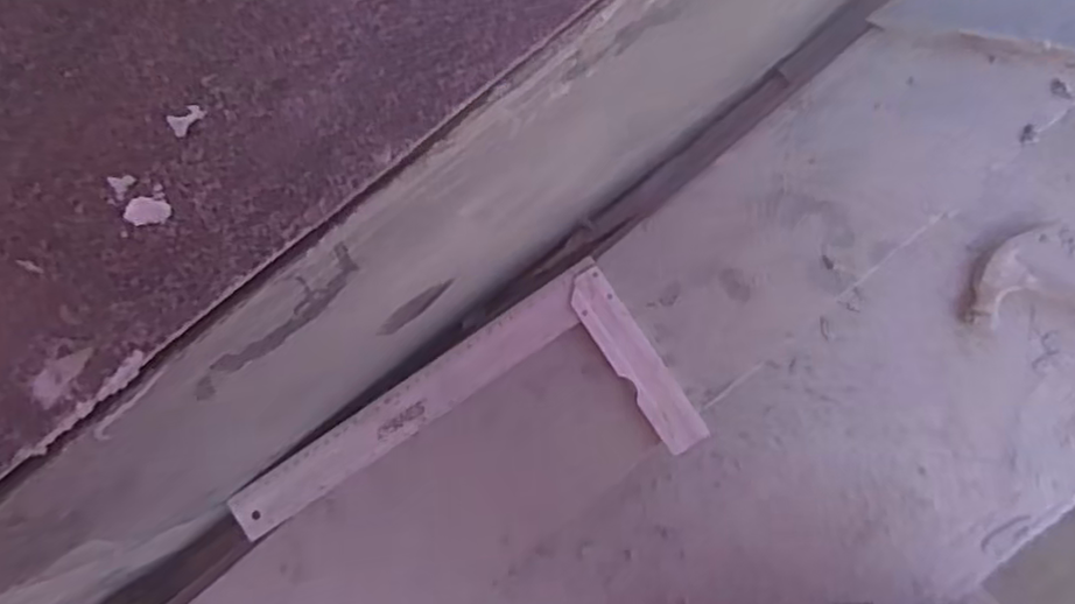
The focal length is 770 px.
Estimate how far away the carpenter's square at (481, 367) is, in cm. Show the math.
Opposite edges: (249, 539), (614, 291)
Actual span: about 34.5 cm
Apparent span = sqrt((614 - 249)^2 + (539 - 291)^2) = 441 px
Distance from the camera = focal length * actual span / apparent span = 770 * 34.5 / 441 = 60.2 cm
